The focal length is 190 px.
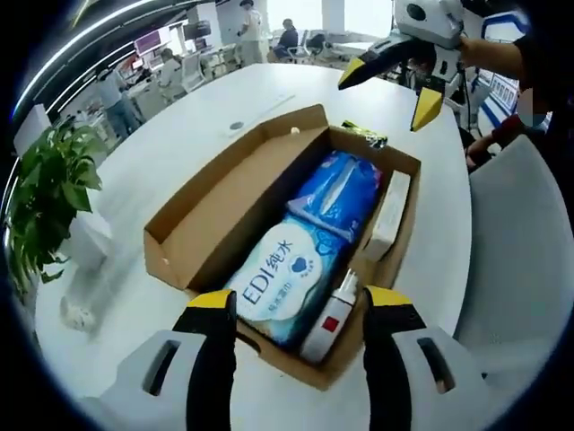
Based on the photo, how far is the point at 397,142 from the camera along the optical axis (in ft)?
1.27

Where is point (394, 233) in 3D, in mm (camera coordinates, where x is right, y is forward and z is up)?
(111, 192, -28)

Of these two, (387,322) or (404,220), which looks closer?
(387,322)

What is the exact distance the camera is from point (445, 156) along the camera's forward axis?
36.1 centimetres

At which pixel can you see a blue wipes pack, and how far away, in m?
[338, 194], 0.235 m

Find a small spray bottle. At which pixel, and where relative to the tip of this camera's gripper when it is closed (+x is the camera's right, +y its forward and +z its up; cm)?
(330, 316), offset (4.0, 5.4, -6.6)

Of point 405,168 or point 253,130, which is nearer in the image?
point 405,168

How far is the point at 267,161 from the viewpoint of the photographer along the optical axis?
10.87 inches

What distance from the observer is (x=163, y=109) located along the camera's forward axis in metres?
2.08

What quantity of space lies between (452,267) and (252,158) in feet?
1.29

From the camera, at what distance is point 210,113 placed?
0.53 m

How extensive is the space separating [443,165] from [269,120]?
1.339 ft

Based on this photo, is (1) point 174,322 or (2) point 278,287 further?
(1) point 174,322

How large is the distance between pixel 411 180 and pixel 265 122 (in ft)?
0.94

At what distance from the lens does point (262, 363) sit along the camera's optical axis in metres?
0.17

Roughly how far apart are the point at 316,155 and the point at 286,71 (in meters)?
0.78

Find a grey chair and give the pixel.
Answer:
(520, 259)

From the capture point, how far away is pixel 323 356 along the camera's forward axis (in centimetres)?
15.3

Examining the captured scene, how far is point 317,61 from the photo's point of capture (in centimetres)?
326.9

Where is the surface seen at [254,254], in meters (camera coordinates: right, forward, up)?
(-0.043, 0.193, -0.049)

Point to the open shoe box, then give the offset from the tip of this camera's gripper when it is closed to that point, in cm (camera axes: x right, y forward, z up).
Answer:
(202,235), offset (-10.5, 7.6, 1.9)

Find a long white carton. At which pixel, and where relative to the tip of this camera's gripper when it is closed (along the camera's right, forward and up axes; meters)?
(388, 214), offset (0.114, 0.083, 0.043)

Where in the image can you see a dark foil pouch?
(367, 134)
